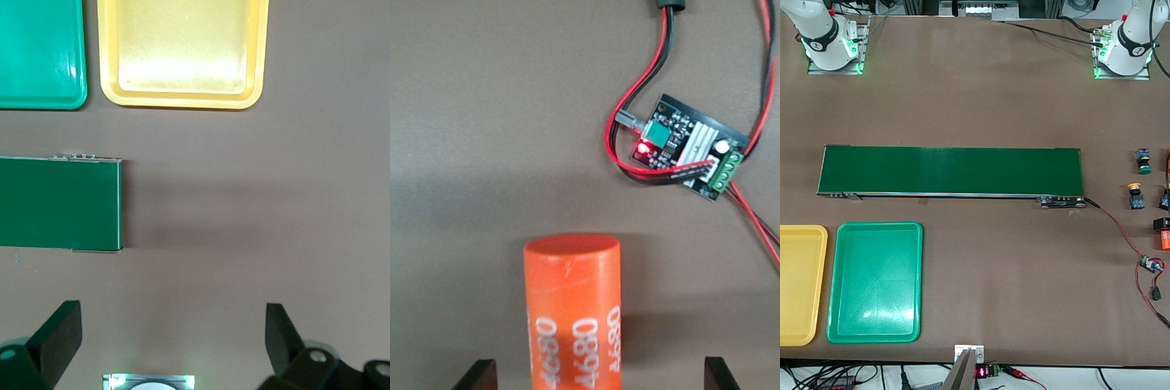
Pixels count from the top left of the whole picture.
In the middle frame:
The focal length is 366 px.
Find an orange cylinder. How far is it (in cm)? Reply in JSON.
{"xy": [572, 325], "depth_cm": 15.7}
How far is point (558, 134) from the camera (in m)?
0.189
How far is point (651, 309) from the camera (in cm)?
20.8
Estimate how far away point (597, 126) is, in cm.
18.7
